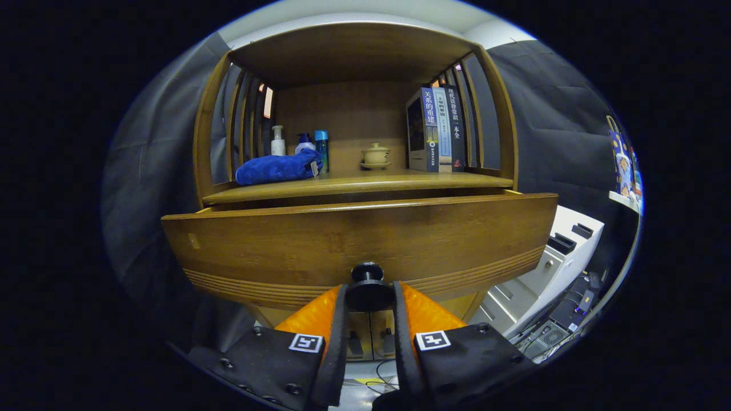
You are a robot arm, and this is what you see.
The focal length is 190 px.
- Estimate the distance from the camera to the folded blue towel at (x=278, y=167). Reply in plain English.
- Around 35.2 cm.
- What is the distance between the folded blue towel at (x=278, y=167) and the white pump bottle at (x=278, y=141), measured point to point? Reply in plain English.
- Estimated: 28.5 cm.
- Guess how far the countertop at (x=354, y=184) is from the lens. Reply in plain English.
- The depth is 24.7 cm.
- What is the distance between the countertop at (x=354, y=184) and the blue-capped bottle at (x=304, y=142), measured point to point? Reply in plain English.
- Approximately 41.1 cm.
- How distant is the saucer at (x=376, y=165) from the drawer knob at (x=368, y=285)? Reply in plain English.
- roughly 48.7 cm
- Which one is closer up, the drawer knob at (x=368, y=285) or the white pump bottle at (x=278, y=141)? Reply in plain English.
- The nearer one is the drawer knob.
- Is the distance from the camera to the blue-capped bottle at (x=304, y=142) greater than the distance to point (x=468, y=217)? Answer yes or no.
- Yes
